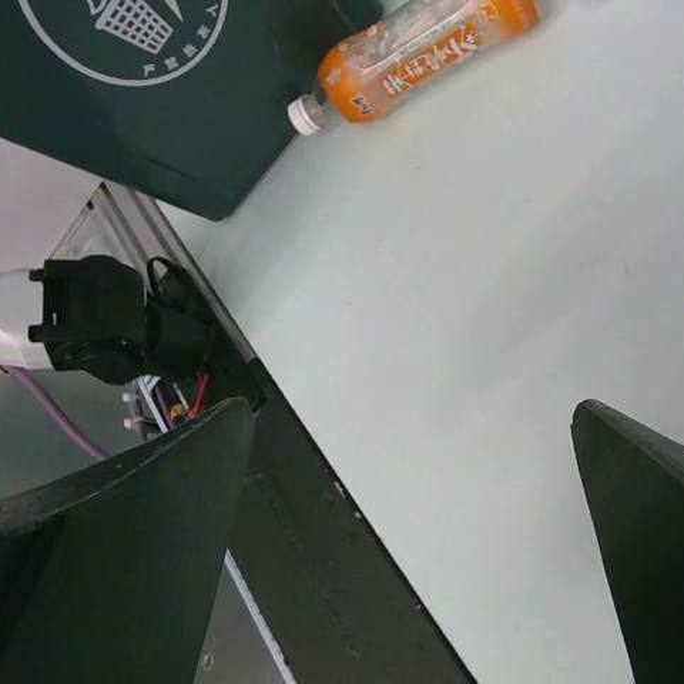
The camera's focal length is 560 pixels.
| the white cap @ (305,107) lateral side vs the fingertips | left |
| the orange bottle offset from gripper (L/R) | left 2.7 centimeters |
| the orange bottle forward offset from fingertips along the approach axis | 35.4 centimeters |
